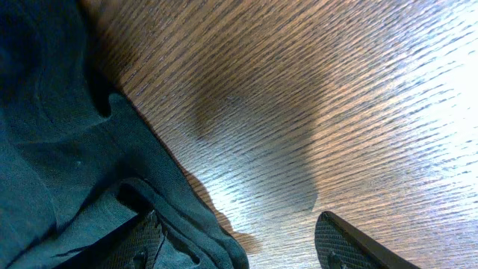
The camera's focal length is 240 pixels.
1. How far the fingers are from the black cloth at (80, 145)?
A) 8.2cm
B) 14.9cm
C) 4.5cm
A
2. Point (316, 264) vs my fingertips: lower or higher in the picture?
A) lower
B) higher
A
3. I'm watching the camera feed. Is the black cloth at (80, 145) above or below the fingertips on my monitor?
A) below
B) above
B
